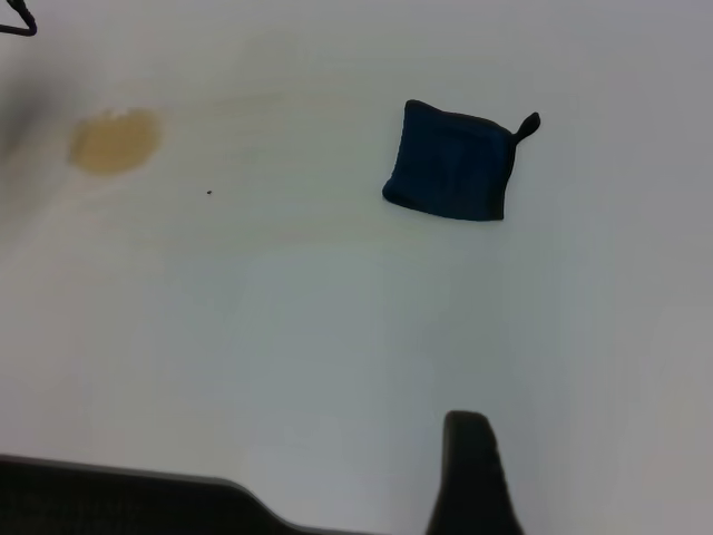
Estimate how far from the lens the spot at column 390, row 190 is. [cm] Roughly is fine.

60

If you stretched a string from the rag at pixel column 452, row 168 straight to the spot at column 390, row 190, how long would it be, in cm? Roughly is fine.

6

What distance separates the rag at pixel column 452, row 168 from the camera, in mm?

616

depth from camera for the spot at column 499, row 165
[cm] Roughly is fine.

62

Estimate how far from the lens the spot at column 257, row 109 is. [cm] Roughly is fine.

66

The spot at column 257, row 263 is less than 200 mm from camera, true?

no

